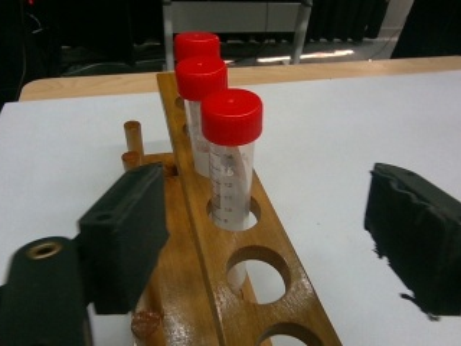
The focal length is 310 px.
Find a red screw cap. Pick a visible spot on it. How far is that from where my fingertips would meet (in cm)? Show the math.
Where the fingertips would meet: pixel (264, 194), depth: about 11.4 cm
Red screw cap: pixel (196, 43), depth: about 14.0 cm
Ahead = object depth - fingertip depth = 14.0 - 11.4 = 2.6 cm
Right of the fingertips: about -2.8 cm
Down from the fingertips: about -6.6 cm
Distance = sqrt(ahead^2 + right^2 + down^2) = sqrt(2.6^2 + (-2.8)^2 + (-6.6)^2) = 7.6 cm
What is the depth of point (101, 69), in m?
1.741
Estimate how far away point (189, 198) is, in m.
0.134
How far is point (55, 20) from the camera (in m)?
1.674
